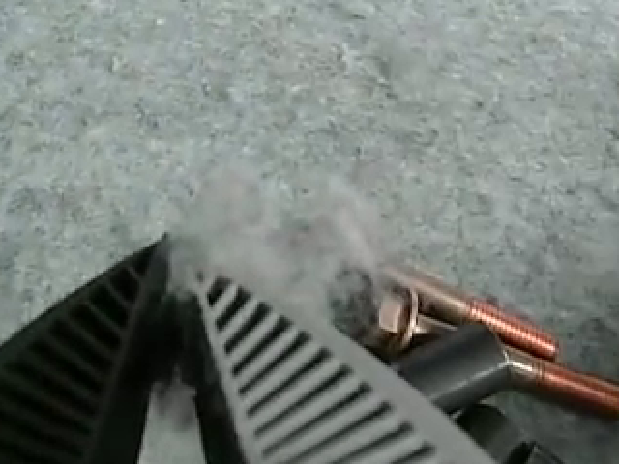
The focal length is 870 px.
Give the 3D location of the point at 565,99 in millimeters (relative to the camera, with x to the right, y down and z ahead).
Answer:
(92, -48, 323)

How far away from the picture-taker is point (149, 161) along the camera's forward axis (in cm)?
24.9

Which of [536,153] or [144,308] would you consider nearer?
[144,308]

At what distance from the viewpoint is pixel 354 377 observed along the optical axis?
10.7 cm

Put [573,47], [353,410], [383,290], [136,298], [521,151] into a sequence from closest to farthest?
[353,410], [136,298], [383,290], [521,151], [573,47]

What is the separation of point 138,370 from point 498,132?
21.2 cm

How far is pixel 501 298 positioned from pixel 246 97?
3.85 inches

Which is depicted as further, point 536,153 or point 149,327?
point 536,153

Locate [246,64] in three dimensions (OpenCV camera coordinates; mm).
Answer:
(-21, -55, 286)

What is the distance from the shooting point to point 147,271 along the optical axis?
12.9 cm

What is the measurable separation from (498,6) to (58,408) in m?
0.294

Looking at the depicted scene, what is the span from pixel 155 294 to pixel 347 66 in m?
0.190

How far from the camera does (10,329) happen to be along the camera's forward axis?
0.673 feet

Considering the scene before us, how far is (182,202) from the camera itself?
0.799 ft

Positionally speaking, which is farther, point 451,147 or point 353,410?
point 451,147

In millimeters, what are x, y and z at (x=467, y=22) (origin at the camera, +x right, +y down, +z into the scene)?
(60, -80, 336)

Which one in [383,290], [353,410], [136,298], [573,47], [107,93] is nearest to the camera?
[353,410]

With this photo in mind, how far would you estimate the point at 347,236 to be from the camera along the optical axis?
0.250m

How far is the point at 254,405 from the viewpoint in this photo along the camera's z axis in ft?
0.337

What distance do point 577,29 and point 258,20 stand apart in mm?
134

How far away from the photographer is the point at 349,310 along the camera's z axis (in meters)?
0.228

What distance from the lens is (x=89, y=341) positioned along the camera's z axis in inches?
4.25

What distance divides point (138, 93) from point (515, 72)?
0.467ft
